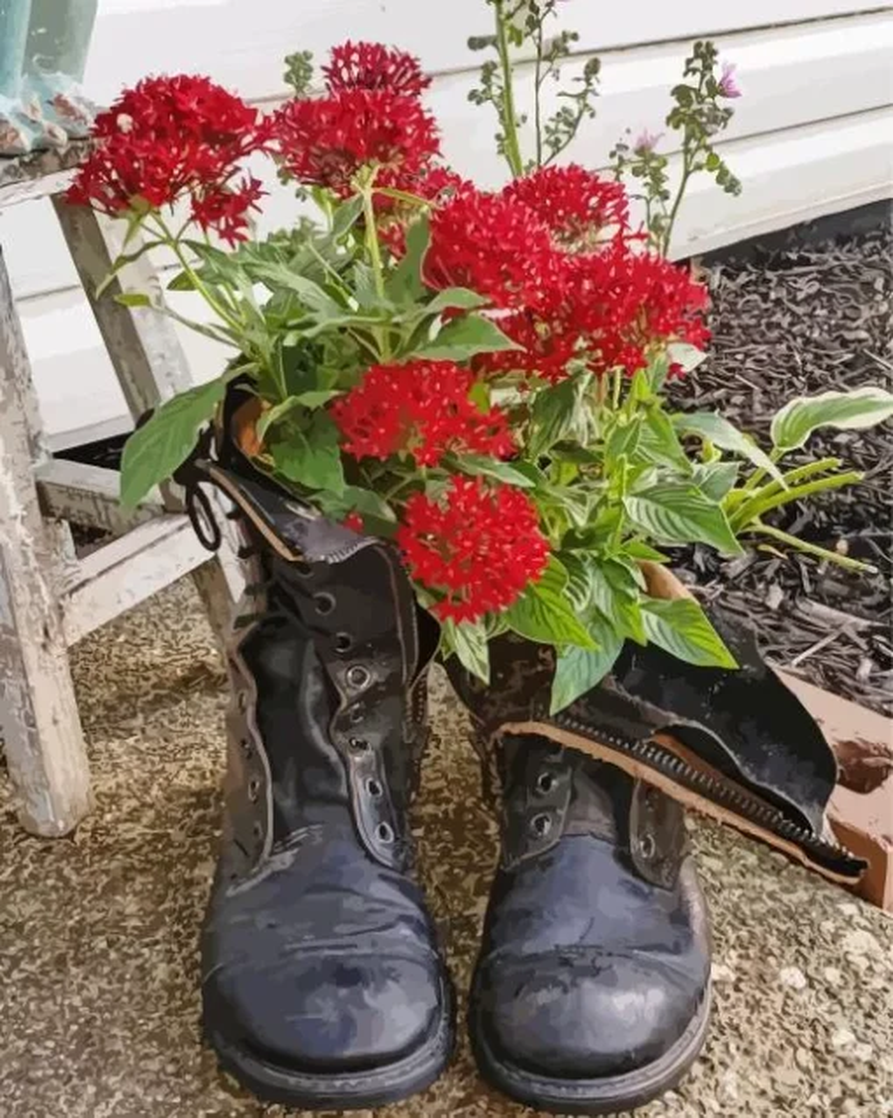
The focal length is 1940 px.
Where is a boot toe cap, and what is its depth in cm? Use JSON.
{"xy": [328, 1010], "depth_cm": 83.9}
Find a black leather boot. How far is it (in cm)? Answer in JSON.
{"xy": [323, 822], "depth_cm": 91.0}
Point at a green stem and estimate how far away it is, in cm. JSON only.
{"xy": [790, 496], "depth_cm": 102.4}
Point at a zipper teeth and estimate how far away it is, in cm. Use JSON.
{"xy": [713, 789], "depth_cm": 92.2}
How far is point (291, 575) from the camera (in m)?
0.889
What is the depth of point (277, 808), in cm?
91.4
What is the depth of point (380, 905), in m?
0.888
